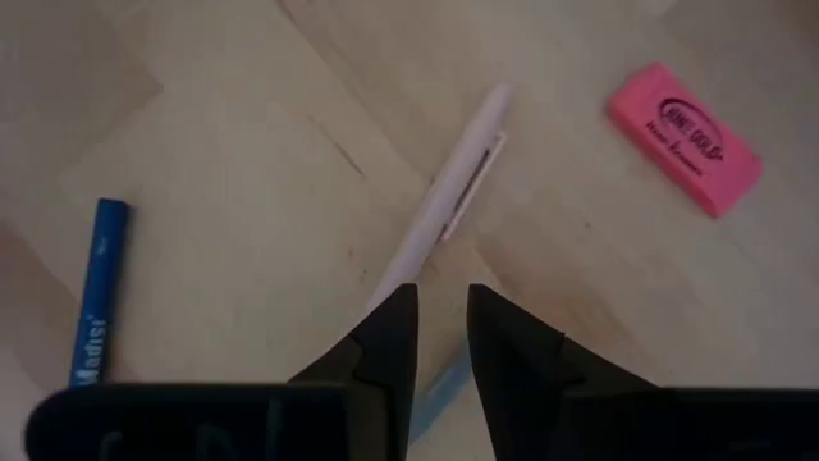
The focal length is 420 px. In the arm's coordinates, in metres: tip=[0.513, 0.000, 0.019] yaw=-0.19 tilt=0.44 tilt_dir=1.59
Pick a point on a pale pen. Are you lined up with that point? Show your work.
Pale pen: at (454, 179)
Going straight down, the gripper lands at: (450, 300)
Offset right in the image ≈ 0.002 m
Offset up in the image ≈ 0.038 m
Image right, in the arm's axes = (cos(yaw), sin(yaw)) = (cos(-0.19), sin(-0.19)) = (0.982, -0.189)
Image up, in the arm's axes = (-sin(yaw), cos(yaw)) = (0.189, 0.982)
Move = offset right × image right + offset up × image up = 0.002 × (0.982, -0.189) + 0.038 × (0.189, 0.982) = (0.009, 0.037) m
Goal = tip + move = (0.513, 0.000) + (0.009, 0.037) = (0.522, 0.037) m
Distance to move = √(0.009² + 0.037²) = 0.038 m
Lined up (within 0.02 m)? 0.038 ≥ 0.02, so no
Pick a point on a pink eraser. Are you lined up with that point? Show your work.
Pink eraser: at (682, 136)
Going straight down, the gripper lands at: (450, 300)
Offset right in the image ≈ 0.072 m
Offset up in the image ≈ 0.050 m
Image right, in the arm's axes = (cos(yaw), sin(yaw)) = (cos(-0.19), sin(-0.19)) = (0.982, -0.189)
Image up, in the arm's axes = (-sin(yaw), cos(yaw)) = (0.189, 0.982)
Move = offset right × image right + offset up × image up = 0.072 × (0.982, -0.189) + 0.050 × (0.189, 0.982) = (0.080, 0.035) m
Goal = tip + move = (0.513, 0.000) + (0.080, 0.035) = (0.593, 0.035) m
Distance to move = √(0.080² + 0.035²) = 0.087 m
Lined up (within 0.02 m)? 0.087 ≥ 0.02, so no
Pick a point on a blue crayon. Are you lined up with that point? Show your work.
Blue crayon: at (100, 288)
Going straight down, the gripper lands at: (450, 300)
Offset right in the image ≈ -0.108 m
Offset up in the image ≈ 0.004 m
Image right, in the arm's axes = (cos(yaw), sin(yaw)) = (cos(-0.19), sin(-0.19)) = (0.982, -0.189)
Image up, in the arm's axes = (-sin(yaw), cos(yaw)) = (0.189, 0.982)
Move = offset right × image right + offset up × image up = -0.108 × (0.982, -0.189) + 0.004 × (0.189, 0.982) = (-0.105, 0.024) m
Goal = tip + move = (0.513, 0.000) + (-0.105, 0.024) = (0.408, 0.024) m
Distance to move = √((-0.105)² + 0.024²) = 0.108 m
Lined up (within 0.02 m)? 0.108 ≥ 0.02, so no
